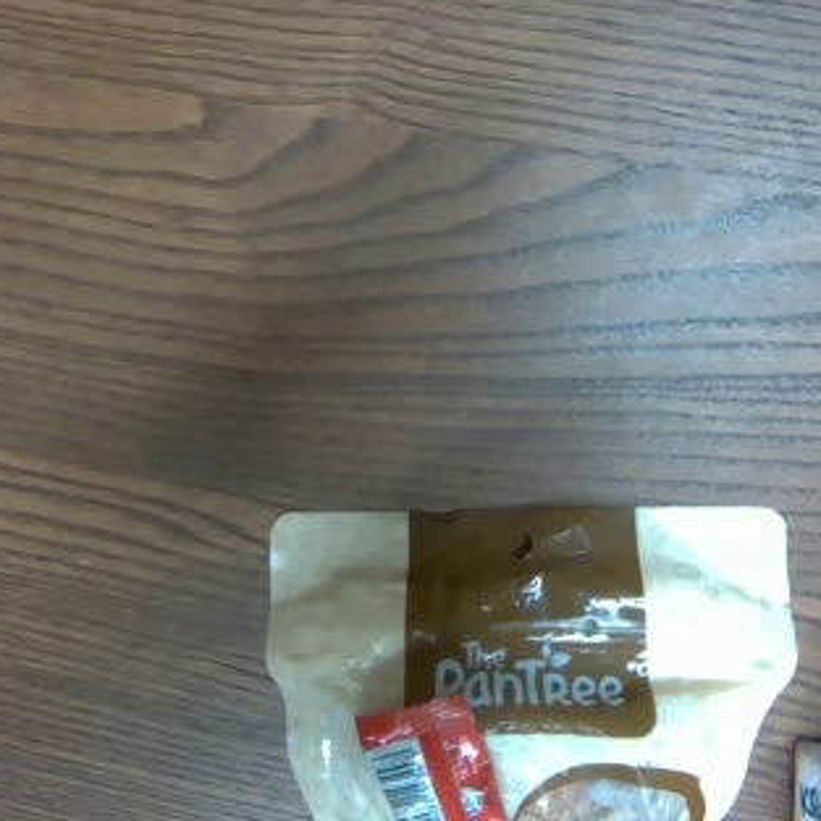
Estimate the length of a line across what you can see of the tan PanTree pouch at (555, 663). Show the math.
Physical size ≈ 15.5 cm
Edge pixels: (268, 663), (793, 663)
Size in pixels = 793 - 268 = 525 px
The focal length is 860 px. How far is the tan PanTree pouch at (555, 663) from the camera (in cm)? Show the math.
Depth = focal length × physical size / size in pixels = 860 × 15.5 / 525 = 25.4 cm
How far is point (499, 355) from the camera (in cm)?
26.1
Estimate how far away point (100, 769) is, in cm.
28.4
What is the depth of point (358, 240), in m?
0.264
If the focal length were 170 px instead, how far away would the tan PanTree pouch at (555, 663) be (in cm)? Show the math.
Depth = focal length × physical size / size in pixels = 170 × 15.5 / 525 = 5.0 cm
